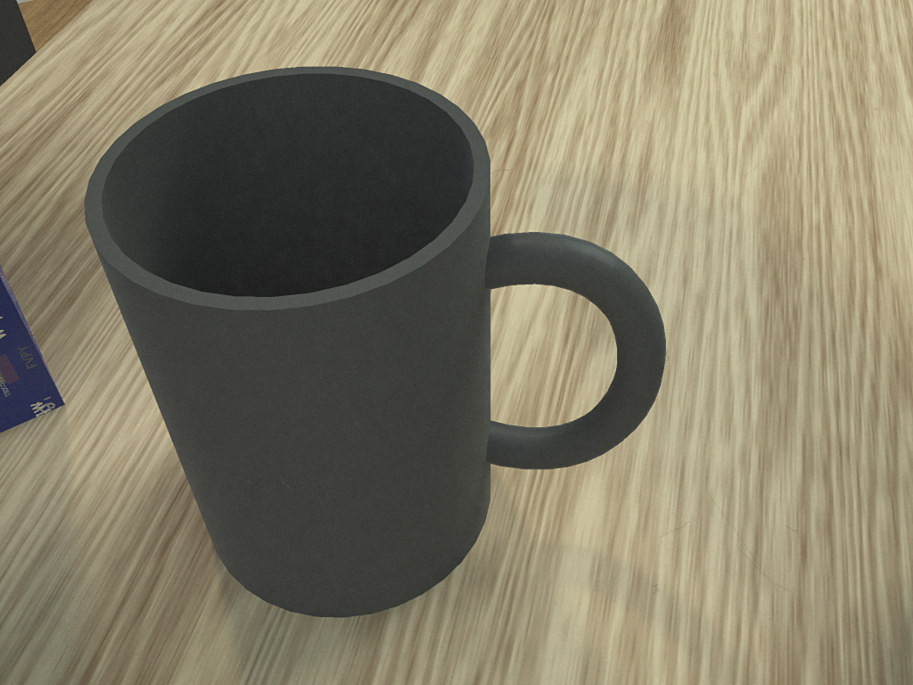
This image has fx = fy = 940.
Camera-to-mug @ column 357, row 377 range?
1: 162 mm
2: 93 mm
Answer: 1: 162 mm
From the mug @ column 357, row 377, how far is the spot at column 324, row 138?
1: 143 mm
2: 48 mm
3: 99 mm
4: 69 mm
Answer: 4: 69 mm
What's the as-the-crow-flies distance from the spot at column 217, row 462 to the spot at column 304, row 67?
1: 20 mm
2: 84 mm
3: 52 mm
4: 32 mm
Answer: 2: 84 mm
Which has the lower depth value, the spot at column 148, row 177 or the spot at column 327, row 267?
1: the spot at column 148, row 177
2: the spot at column 327, row 267
Answer: 1: the spot at column 148, row 177
How far off is the spot at column 327, row 267 from the spot at column 544, row 222?
1: 220 mm
2: 51 mm
3: 106 mm
4: 459 mm
Answer: 3: 106 mm
